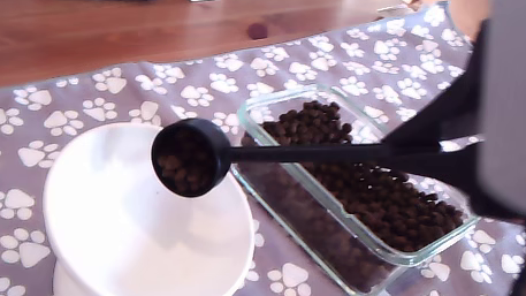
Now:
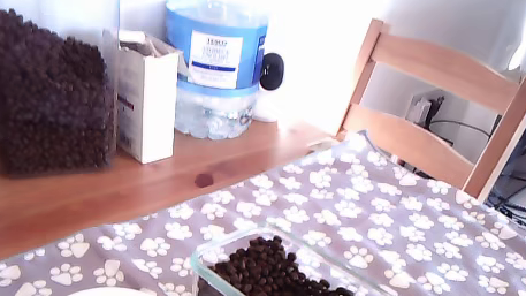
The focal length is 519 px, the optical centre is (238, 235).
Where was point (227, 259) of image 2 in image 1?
[276, 120]
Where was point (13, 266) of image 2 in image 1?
[43, 91]
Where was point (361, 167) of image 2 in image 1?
[434, 44]
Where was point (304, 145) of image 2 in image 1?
[373, 9]
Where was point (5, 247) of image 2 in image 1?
[36, 69]
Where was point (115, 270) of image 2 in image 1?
[152, 113]
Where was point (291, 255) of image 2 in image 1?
[347, 126]
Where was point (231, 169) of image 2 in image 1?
[289, 24]
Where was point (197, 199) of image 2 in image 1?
[247, 52]
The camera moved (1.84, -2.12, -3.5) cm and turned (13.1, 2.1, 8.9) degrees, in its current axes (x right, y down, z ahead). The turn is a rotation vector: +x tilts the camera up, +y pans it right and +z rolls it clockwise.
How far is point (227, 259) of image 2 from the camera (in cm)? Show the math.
In image 1: (276, 120)
Lens distortion: small
With the camera's turn undone = (276, 120) rotated by (-13.1, -2.1, -8.9) degrees = (248, 237)
Shift in y = 237 - 259 = -22 px
Pixels from centre = 237 - 235 = 2 px
Depth = (focal length * move down - pixels from centre * move ahead) / shift = (519 * (-2.12) - 2 * (-3.5)) / (-22) = (-1100.28 - (-7)) / (-22) = -1093.28 / (-22) = 49.7 cm
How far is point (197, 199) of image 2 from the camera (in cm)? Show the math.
In image 1: (247, 52)
Lens distortion: small
With the camera's turn undone = (247, 52) rotated by (-13.1, -2.1, -8.9) degrees = (210, 179)
Shift in y = 179 - 199 = -20 px
Pixels from centre = 179 - 235 = -56 px
Depth = (focal length * move down - pixels from centre * move ahead) / shift = (519 * (-2.12) - (-56) * (-3.5)) / (-20) = (-1100.28 - 196) / (-20) = -1296.28 / (-20) = 64.8 cm
